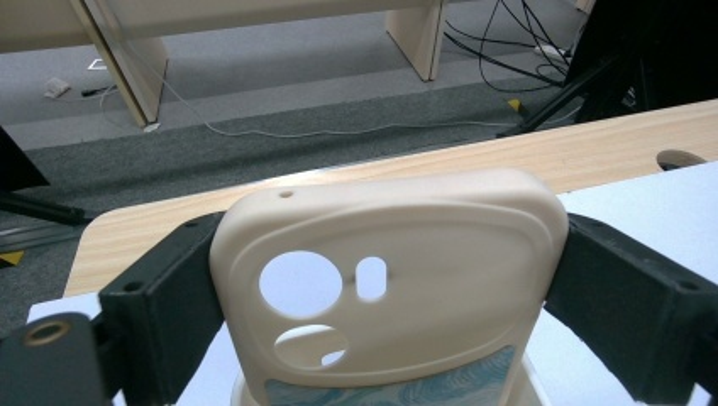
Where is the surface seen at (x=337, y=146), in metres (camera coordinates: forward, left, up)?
(1.378, 0.076, 0.215)

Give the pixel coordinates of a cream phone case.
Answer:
(381,279)

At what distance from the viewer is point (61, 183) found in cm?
124.5

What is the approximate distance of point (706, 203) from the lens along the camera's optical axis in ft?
0.98

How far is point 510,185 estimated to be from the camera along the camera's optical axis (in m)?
0.08

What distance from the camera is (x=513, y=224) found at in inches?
3.15

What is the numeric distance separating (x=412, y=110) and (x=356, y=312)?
1507 millimetres

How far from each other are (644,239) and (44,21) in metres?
1.60

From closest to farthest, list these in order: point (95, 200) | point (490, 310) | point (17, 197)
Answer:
1. point (490, 310)
2. point (17, 197)
3. point (95, 200)

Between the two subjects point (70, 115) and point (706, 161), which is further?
point (70, 115)

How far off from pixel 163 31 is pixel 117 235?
4.165 feet

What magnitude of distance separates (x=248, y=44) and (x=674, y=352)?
2.17 meters

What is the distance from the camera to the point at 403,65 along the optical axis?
1765 millimetres

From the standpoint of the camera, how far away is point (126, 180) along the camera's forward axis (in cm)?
125.9

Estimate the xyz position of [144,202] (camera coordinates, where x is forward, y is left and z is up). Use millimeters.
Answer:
(1196, 699, 5)

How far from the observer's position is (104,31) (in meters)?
1.20

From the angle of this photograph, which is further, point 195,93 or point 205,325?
point 195,93

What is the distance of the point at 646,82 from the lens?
1142 millimetres
